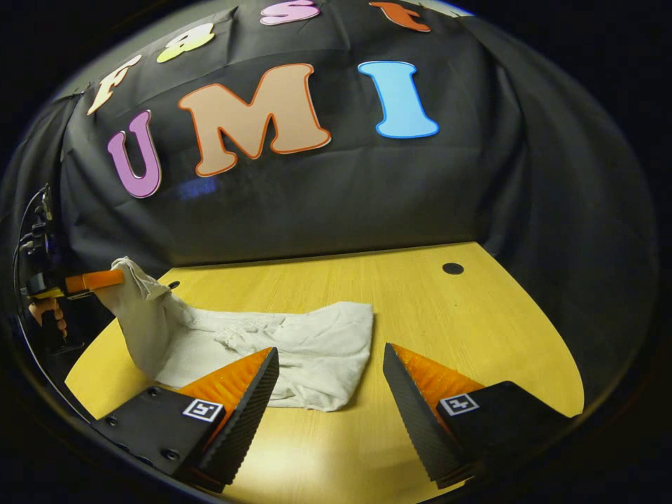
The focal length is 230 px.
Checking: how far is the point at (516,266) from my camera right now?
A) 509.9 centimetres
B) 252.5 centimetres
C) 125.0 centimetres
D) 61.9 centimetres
D) 61.9 centimetres
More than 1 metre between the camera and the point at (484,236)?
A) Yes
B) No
B) No
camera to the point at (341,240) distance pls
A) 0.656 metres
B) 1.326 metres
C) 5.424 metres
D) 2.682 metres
A) 0.656 metres
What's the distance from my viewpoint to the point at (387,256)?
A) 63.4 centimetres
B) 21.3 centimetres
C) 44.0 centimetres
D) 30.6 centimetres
A) 63.4 centimetres
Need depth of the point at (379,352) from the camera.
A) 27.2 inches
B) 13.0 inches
B) 13.0 inches
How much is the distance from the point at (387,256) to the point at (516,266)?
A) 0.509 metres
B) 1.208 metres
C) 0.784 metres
A) 0.509 metres
